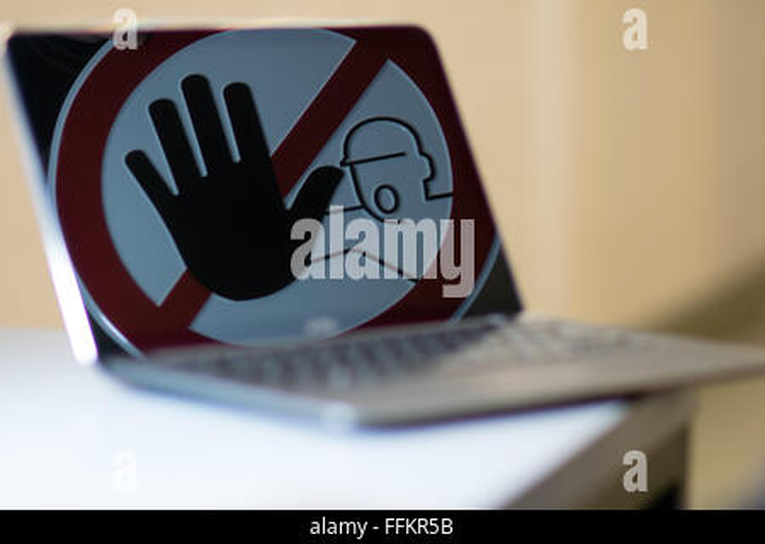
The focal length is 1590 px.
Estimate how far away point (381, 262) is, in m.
0.939
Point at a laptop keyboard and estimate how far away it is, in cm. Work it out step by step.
Position in the image: (402, 354)
Edges: (153, 361), (633, 337)
Size in the image = sqrt((633 - 153)^2 + (361 - 337)^2) = 481 px
Physical size ≈ 24.0 cm
Depth = focal length * physical size / size in the image = 1590 * 24.0 / 481 = 79.3 cm
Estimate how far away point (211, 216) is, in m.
0.899
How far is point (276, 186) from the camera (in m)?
0.924
